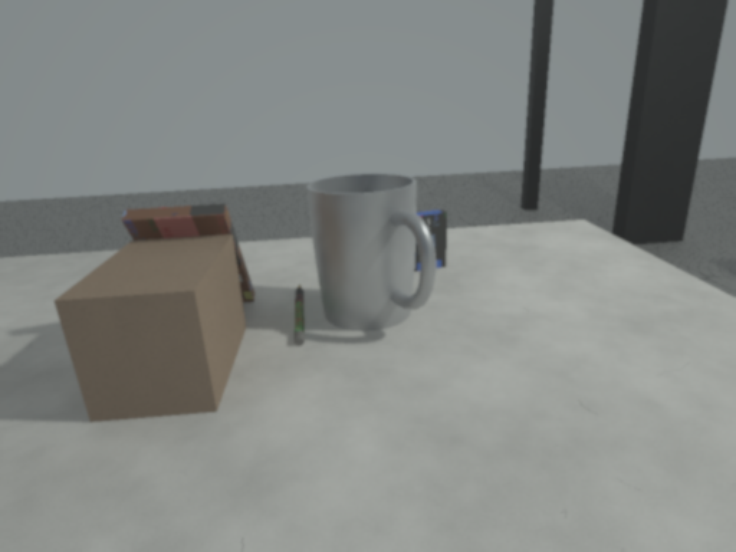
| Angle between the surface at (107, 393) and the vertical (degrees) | 0 deg |
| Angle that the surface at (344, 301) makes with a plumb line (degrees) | 4 deg |
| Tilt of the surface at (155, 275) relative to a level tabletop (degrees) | 0 deg |
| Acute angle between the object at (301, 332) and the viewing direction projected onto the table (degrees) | 6 deg |
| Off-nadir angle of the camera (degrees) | 69 deg |
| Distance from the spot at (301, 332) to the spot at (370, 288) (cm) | 6 centimeters |
